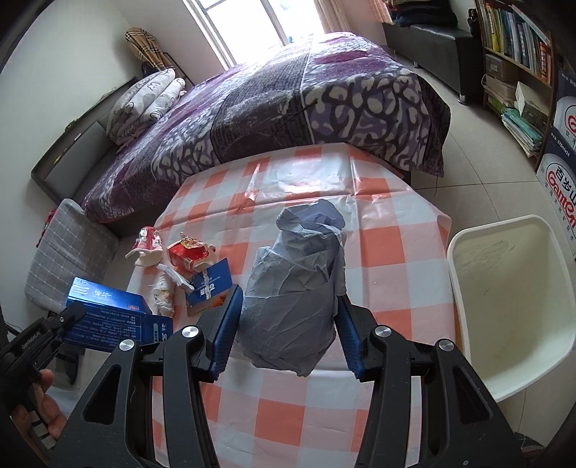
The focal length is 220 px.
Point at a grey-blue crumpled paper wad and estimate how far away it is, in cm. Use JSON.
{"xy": [295, 298], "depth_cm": 9.5}
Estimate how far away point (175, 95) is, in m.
1.424
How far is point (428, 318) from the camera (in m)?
0.195
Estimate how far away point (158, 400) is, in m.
0.239
